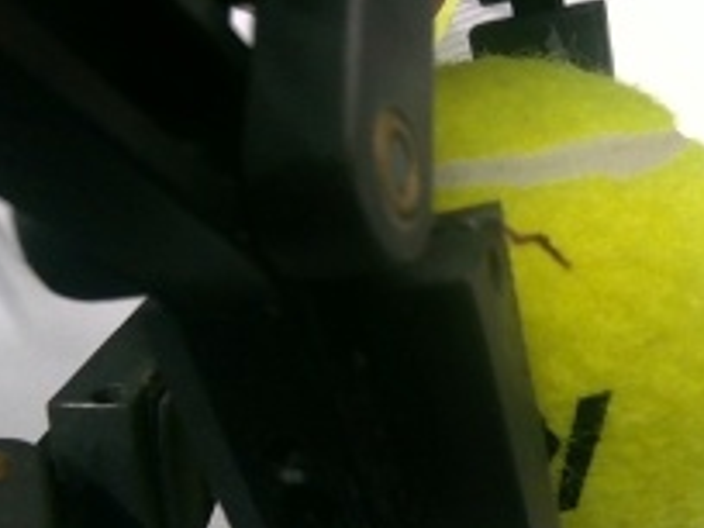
depth reading for the tennis ball at column 629, row 350: 5.0 centimeters
depth reading for the point at column 533, row 1: 10.7 centimeters
depth reading for the point at column 181, row 191: 3.7 centimeters
